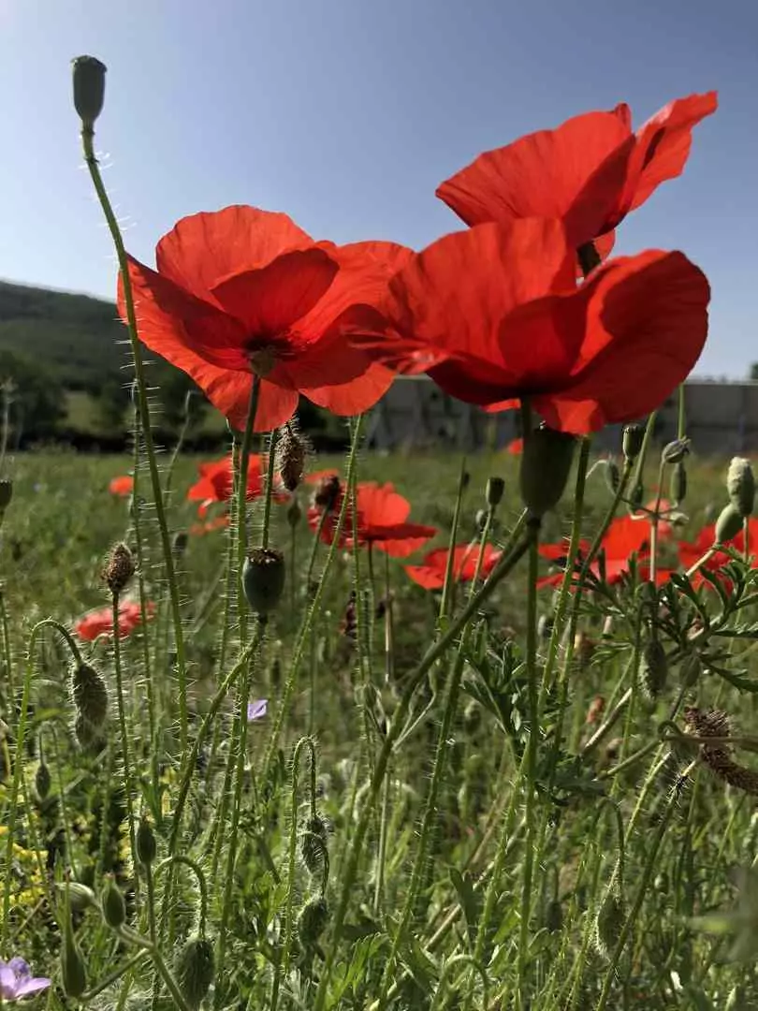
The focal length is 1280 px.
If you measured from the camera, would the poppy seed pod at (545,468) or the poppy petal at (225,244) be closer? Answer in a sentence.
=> Of the poppy seed pod at (545,468) and the poppy petal at (225,244), the lower depth value goes to the poppy seed pod.
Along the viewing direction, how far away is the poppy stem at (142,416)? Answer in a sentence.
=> Measured from the camera, the poppy stem at (142,416) is 12.0 inches away.
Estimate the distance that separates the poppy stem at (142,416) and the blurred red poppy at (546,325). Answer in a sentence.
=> As the crow flies, the poppy stem at (142,416) to the blurred red poppy at (546,325) is 4.0 inches.
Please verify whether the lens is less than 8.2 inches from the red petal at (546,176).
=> no
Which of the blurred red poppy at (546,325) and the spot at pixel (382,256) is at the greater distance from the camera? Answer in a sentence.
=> Of the blurred red poppy at (546,325) and the spot at pixel (382,256), the one with the larger depth is the spot at pixel (382,256).
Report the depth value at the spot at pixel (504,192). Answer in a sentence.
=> Along the camera's viewing axis, the spot at pixel (504,192) is 11.4 inches out.
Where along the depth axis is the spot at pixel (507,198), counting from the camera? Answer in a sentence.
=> In camera coordinates, the spot at pixel (507,198) has a depth of 11.5 inches.
